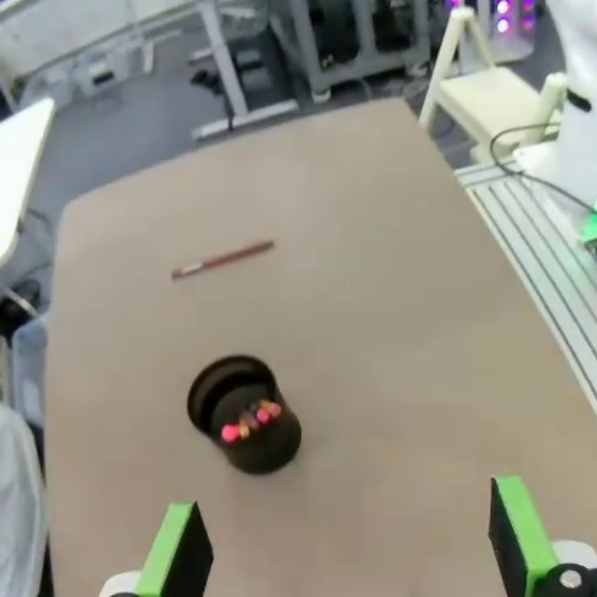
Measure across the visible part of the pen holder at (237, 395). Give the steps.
Actual size: about 12.2 cm
Opposite edges: (204, 368), (291, 459)
Size in the image = sqrt((291 - 204)^2 + (459 - 368)^2) = 126 px
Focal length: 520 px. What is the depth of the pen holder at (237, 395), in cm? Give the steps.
Depth = focal length * actual size / size in the image = 520 * 12.2 / 126 = 50.3 cm
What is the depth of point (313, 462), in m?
0.510
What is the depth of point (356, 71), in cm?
223.2
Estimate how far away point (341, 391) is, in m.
0.545
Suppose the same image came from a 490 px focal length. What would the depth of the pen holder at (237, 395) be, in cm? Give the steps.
Depth = focal length * actual size / size in the image = 490 * 12.2 / 126 = 47.4 cm
